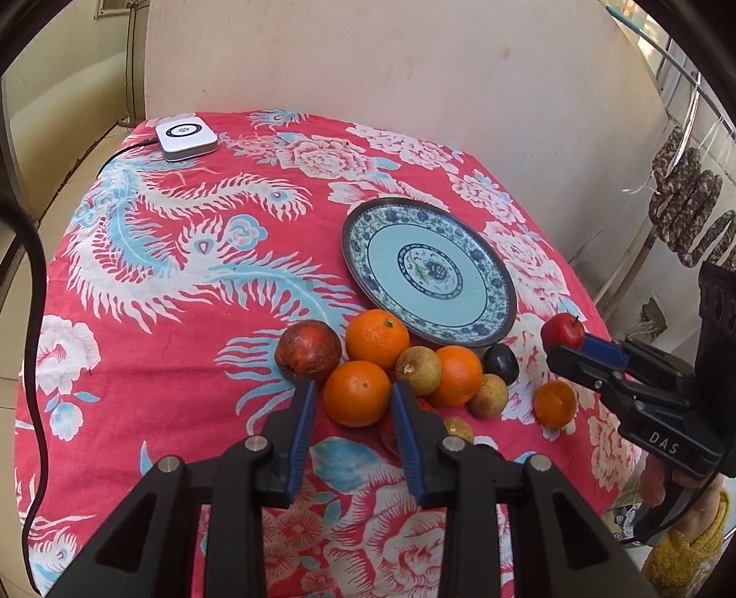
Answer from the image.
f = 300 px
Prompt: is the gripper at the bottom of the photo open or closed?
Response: it's open

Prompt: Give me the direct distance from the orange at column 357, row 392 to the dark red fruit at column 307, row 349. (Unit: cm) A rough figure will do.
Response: About 3 centimetres.

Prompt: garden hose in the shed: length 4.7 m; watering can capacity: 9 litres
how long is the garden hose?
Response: the garden hose is 4.7 m long.

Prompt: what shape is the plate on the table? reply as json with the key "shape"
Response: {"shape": "round"}

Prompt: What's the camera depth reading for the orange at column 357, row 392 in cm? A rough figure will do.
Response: 12 centimetres, roughly.

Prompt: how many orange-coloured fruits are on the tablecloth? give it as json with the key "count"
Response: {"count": 4}

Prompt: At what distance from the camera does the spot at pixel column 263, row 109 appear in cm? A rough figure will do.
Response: Around 33 centimetres.

